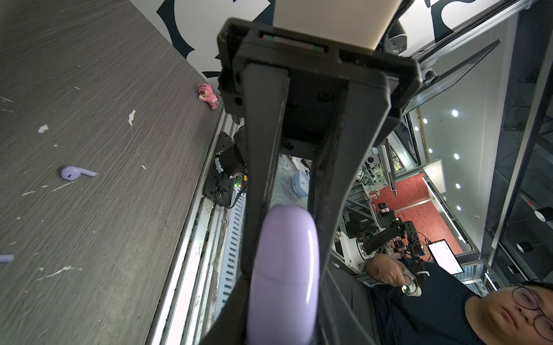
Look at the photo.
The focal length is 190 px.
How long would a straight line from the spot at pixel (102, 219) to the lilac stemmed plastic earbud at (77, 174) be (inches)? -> 2.4 inches
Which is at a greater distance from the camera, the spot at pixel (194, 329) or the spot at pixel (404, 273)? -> the spot at pixel (404, 273)
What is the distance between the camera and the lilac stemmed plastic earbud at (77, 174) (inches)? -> 9.4 inches
